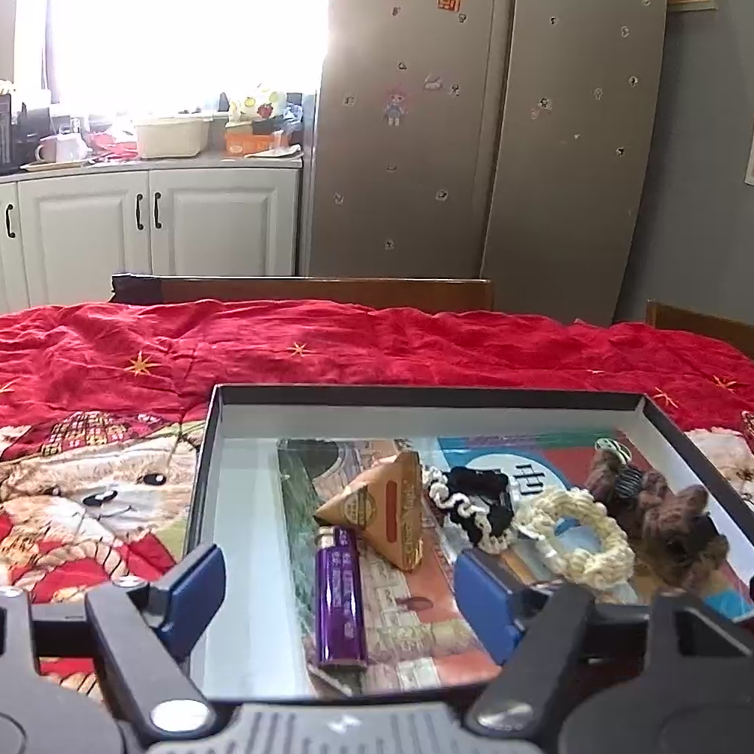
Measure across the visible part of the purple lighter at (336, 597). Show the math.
Real size: about 2.1 cm
Endpoints: (314, 599), (361, 595)
Apparent size = sqrt((361 - 314)^2 + (599 - 595)^2) = 47 px
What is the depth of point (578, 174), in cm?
126.6
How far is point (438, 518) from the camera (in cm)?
30.6
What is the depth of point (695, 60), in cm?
104.5
